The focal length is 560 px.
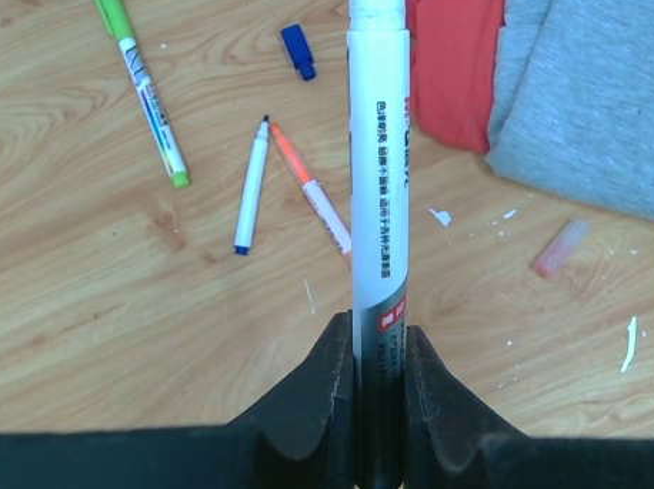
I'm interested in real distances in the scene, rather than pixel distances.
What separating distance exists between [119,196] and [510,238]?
0.24 metres

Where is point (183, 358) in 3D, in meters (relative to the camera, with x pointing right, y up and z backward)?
(-0.085, -0.069, -0.343)

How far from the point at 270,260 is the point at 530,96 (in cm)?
17.9

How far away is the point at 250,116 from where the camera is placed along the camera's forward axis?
0.36 metres

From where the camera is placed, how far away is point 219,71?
14.28 inches

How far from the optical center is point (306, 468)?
0.06m

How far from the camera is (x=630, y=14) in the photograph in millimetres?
302

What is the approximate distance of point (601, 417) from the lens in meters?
0.31

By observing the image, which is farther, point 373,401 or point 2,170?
point 2,170

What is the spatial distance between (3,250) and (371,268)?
1.096ft

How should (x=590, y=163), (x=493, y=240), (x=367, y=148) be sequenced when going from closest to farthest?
(x=367, y=148)
(x=590, y=163)
(x=493, y=240)

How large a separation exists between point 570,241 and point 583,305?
1.58 inches

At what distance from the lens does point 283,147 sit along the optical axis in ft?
1.14

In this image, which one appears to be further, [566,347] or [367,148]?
[566,347]

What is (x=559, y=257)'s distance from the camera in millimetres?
321

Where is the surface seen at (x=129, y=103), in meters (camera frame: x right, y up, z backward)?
(-0.123, 0.089, -0.366)

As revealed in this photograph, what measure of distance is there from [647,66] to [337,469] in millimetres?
307

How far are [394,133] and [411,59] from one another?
0.26 metres

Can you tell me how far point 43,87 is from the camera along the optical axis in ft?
1.22

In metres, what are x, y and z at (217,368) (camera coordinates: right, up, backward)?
(-0.065, -0.075, -0.340)

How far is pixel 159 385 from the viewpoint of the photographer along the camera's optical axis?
1.122 ft

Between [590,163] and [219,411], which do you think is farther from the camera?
[219,411]

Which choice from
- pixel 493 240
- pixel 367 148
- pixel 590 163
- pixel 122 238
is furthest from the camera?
pixel 122 238
